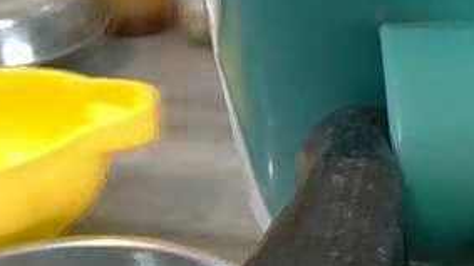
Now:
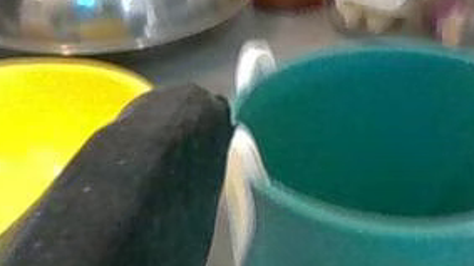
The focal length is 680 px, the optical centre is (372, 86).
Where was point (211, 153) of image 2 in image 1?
on the gripper
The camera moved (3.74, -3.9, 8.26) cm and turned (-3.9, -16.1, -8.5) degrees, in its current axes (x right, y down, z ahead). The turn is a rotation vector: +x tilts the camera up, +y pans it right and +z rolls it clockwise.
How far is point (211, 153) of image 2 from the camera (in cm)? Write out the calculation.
In image 1: it moves with the camera, so can't triangulate
Estimated depth ~ 9.3 cm
